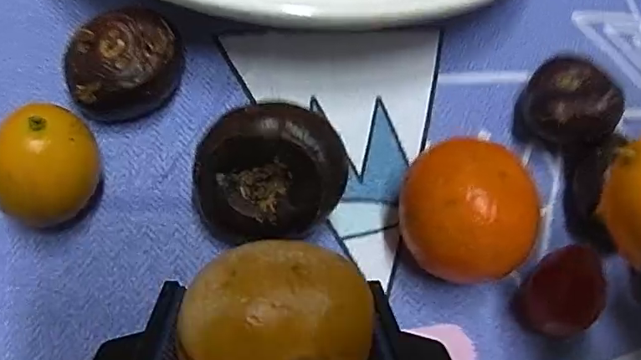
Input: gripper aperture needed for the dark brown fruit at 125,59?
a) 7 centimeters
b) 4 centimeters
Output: b) 4 centimeters
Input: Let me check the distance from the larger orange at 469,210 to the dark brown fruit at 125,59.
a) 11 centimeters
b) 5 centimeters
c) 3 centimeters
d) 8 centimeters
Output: a) 11 centimeters
